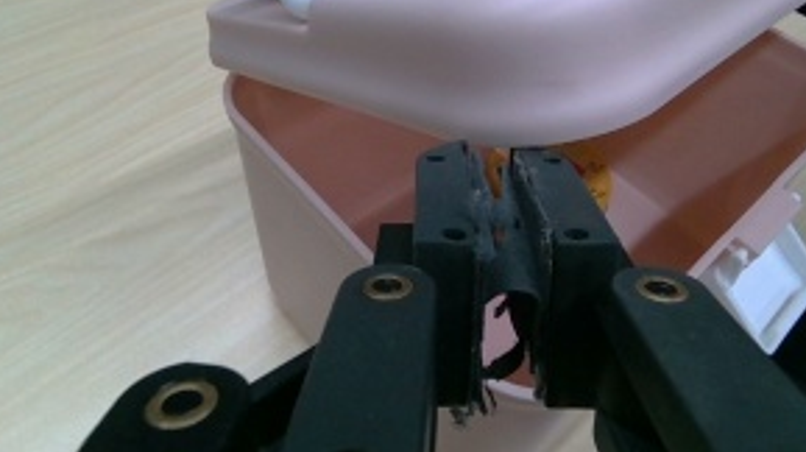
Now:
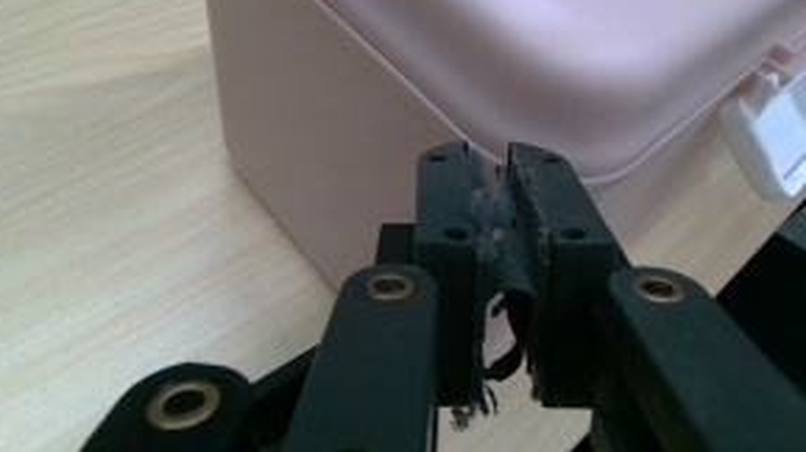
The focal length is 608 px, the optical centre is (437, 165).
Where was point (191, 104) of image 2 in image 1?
[232, 239]
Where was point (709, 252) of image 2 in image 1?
hidden
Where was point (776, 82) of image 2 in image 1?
[743, 258]
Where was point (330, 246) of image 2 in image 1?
hidden
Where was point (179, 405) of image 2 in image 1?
on the gripper
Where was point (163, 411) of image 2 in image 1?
on the gripper
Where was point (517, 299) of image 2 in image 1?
on the gripper
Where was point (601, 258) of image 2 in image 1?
on the gripper
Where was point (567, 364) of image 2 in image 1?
on the gripper
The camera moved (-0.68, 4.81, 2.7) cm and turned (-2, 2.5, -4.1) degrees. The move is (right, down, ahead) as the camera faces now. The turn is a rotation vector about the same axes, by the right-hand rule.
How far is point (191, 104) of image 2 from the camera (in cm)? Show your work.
Same point in image 1: (232, 239)
Lens distortion: small
With the camera's turn undone = (232, 239) rotated by (2, -2.5, 4.1) degrees = (199, 203)
Parallax in y = 203 - 104 = 99 px
Pixels from centre = 203 - 165 = 38 px
Depth = (focal length * move down - pixels from centre * move ahead) / parallax = (608 * 4.81 - 38 * 2.7) / 99 = (2924.48 - 102.6) / 99 = 2821.88 / 99 = 28.5 cm
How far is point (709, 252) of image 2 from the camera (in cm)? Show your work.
Same point in image 1: hidden, so can't triangulate
Depth by eye: about 28.3 cm
